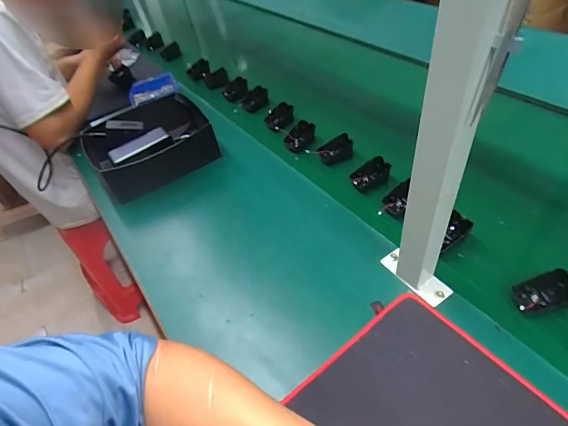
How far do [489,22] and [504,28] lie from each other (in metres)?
0.013

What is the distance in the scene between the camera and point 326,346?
0.477 meters

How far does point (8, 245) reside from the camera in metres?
1.386

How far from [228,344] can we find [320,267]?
179 millimetres

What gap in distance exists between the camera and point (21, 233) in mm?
1385

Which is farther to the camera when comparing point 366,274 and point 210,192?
point 210,192

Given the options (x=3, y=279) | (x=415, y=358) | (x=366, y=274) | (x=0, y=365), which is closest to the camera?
(x=0, y=365)

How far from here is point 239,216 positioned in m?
0.675

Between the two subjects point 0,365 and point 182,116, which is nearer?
point 0,365

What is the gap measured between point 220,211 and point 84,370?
1.301ft

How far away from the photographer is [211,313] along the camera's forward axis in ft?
1.733

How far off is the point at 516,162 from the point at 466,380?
55.9 centimetres

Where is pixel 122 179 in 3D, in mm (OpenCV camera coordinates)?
(-293, -61, 671)

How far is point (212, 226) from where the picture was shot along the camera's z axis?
660 mm

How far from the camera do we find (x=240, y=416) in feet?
1.079

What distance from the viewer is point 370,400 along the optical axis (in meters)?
0.437

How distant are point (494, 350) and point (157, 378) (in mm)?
387

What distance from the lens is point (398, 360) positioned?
458 mm

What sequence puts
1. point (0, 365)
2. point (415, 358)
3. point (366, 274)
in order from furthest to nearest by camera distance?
point (366, 274) > point (415, 358) > point (0, 365)

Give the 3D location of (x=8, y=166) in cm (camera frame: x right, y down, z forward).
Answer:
(-57.7, -9.7, 77.4)

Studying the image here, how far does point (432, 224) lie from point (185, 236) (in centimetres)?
41.3

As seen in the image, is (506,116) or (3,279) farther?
(3,279)

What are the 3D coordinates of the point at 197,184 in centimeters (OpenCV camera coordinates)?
(-16.8, -5.5, 71.8)
